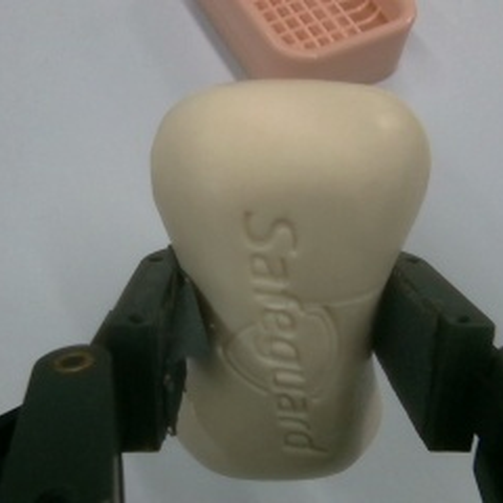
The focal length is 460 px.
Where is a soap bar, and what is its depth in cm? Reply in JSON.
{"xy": [292, 158], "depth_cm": 7.3}
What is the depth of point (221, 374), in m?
0.091
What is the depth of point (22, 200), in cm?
21.3
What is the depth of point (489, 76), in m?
0.259
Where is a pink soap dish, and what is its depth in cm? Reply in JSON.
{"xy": [296, 38], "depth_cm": 23.4}
